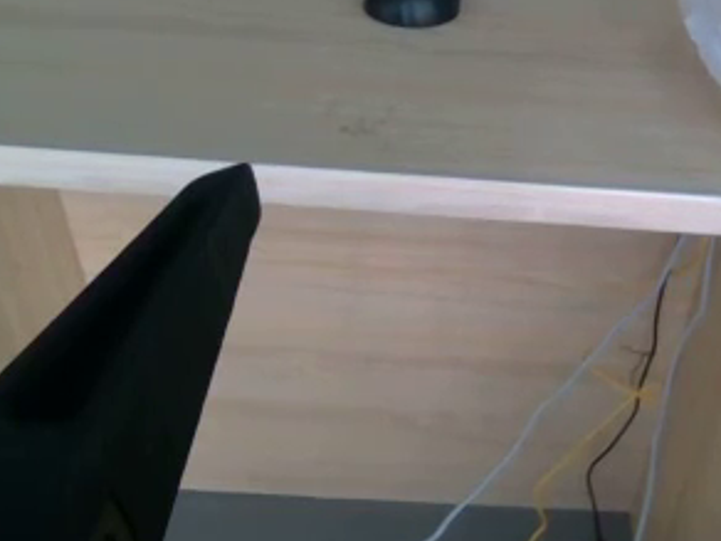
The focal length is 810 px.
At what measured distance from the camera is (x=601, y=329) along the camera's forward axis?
3.145 feet

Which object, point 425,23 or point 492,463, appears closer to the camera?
point 425,23

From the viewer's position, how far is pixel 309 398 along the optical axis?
1.15m

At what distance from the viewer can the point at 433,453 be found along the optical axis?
1180 mm

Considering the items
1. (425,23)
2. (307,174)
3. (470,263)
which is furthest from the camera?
(470,263)

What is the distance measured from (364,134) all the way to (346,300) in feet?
2.24

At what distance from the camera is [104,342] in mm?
99

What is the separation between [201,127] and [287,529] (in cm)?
99.6

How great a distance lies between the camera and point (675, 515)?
36.72 inches

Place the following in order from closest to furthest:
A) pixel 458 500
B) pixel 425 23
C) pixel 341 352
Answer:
1. pixel 425 23
2. pixel 341 352
3. pixel 458 500

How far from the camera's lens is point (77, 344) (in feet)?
0.32

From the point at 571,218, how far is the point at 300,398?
0.88 meters

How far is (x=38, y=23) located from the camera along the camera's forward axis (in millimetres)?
415

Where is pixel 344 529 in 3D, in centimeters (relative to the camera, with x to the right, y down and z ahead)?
(-1.5, 37.5, 122.1)

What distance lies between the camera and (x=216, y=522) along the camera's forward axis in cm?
126.2

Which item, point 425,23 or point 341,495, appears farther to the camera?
point 341,495

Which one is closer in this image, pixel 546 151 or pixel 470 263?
pixel 546 151

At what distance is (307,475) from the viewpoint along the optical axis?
1.27 meters

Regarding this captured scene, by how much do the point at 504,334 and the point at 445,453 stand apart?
260mm

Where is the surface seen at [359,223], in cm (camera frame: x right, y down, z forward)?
(0.3, -5.3, 93.0)

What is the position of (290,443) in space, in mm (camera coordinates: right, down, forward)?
(-93, 248, 1224)

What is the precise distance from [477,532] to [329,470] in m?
0.24

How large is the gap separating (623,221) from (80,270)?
2.709ft
